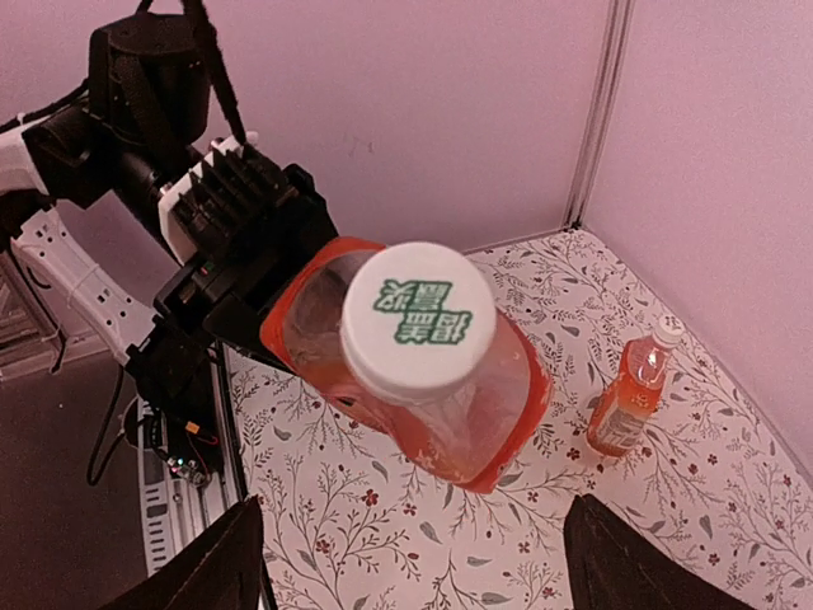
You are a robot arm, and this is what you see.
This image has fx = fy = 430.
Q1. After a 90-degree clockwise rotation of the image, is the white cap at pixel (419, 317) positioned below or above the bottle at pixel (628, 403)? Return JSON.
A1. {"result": "above"}

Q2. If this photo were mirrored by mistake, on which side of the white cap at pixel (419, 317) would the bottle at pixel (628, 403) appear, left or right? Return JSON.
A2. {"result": "left"}

